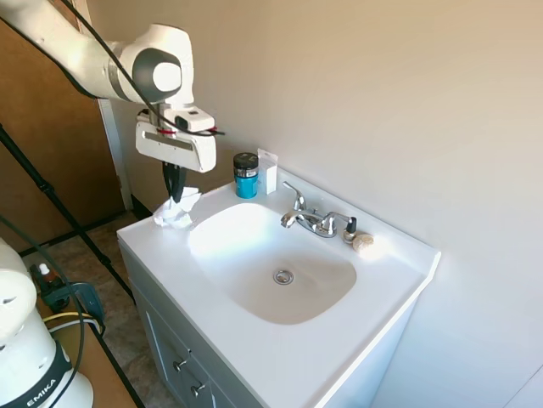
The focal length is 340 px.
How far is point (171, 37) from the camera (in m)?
0.580
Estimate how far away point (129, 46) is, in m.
0.531
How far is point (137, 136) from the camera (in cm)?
72.3
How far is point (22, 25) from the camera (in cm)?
44.3
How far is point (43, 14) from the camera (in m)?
0.463
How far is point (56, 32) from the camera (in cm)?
49.1
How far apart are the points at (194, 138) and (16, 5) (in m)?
0.308
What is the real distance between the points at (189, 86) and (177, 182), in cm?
19.7
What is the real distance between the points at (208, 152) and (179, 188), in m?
0.127
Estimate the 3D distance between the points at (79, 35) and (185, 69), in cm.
17.0
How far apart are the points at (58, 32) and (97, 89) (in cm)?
9.3
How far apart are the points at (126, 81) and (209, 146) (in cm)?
18.4
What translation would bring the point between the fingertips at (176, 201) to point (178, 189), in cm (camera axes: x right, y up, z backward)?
1.3, 2.5, 2.5
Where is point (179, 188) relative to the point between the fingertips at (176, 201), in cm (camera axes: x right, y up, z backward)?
1.4, 2.9, 2.5
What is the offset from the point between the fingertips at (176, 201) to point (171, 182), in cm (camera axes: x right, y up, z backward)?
-0.1, 4.2, 2.9
